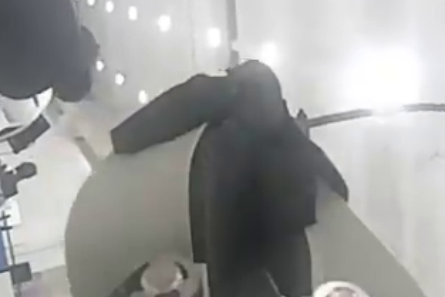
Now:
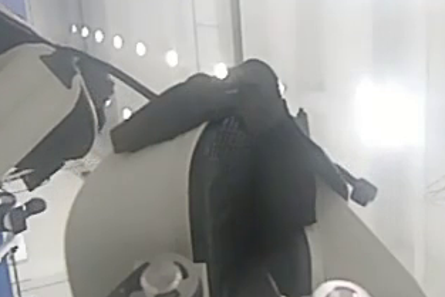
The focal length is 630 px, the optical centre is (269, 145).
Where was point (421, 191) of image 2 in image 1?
[412, 160]
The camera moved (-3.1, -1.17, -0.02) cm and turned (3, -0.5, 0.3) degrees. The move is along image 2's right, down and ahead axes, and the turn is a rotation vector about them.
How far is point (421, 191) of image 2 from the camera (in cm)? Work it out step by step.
Same point in image 1: (412, 160)
Lens distortion: small
Without the rotation = (412, 160) rotated by (-3, 0.5, -0.3) degrees = (418, 192)
Parallax in x = 418 - 421 = -3 px, too small to triangulate
Estimated depth ≈ 544.3 cm
